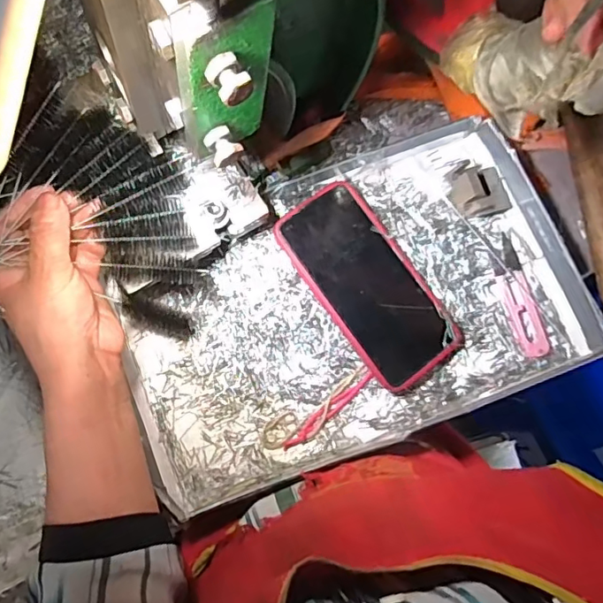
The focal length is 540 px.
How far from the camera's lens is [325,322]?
1.443ft

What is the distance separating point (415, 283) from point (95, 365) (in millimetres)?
261

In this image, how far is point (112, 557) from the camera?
0.292 m

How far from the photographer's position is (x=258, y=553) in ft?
1.151

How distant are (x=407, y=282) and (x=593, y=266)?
157mm

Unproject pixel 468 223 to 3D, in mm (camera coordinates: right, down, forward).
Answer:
(132, -66, 478)

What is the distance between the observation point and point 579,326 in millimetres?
469

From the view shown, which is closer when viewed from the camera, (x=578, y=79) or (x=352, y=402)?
(x=578, y=79)

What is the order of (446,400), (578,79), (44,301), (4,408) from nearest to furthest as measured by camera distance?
(578,79) < (44,301) < (4,408) < (446,400)

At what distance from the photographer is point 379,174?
0.478m

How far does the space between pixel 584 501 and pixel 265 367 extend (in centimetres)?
21.7

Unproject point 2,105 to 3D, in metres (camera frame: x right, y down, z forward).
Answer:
(-0.068, -0.045, 0.110)

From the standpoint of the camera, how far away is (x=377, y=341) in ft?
1.421

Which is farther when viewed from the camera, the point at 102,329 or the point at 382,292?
the point at 382,292

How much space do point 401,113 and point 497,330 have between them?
0.670ft

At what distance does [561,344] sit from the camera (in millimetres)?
473

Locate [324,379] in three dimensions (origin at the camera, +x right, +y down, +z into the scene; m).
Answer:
(0.013, 0.062, 0.437)

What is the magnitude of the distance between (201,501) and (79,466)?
134mm

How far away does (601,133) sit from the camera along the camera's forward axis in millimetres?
495

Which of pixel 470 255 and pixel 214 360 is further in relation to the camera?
pixel 470 255

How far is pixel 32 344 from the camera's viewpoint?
0.290 m

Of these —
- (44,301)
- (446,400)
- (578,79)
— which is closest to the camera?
(578,79)

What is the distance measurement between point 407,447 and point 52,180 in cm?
33.9
